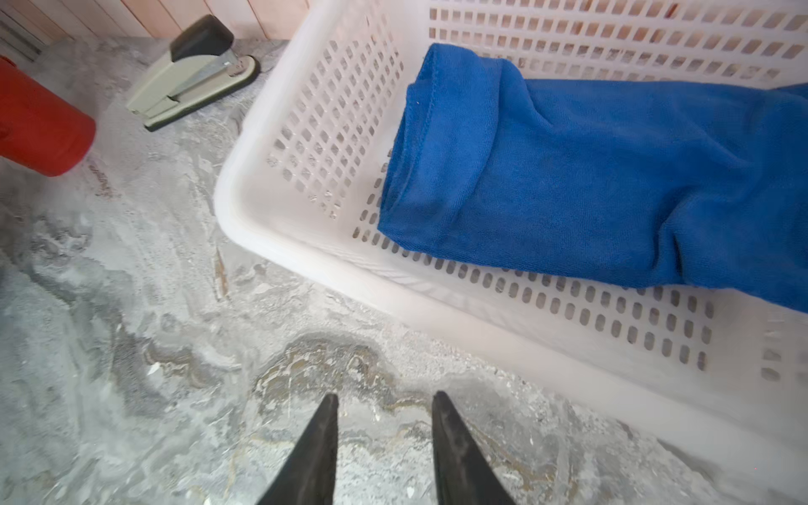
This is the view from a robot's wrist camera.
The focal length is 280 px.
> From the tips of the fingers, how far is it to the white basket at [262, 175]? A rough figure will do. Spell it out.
fifteen centimetres
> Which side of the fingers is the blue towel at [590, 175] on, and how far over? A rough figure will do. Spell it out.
right: fifteen centimetres
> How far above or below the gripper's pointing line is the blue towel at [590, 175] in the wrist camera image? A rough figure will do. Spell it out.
up: four centimetres
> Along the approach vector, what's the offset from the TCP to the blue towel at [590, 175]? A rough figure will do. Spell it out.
fourteen centimetres
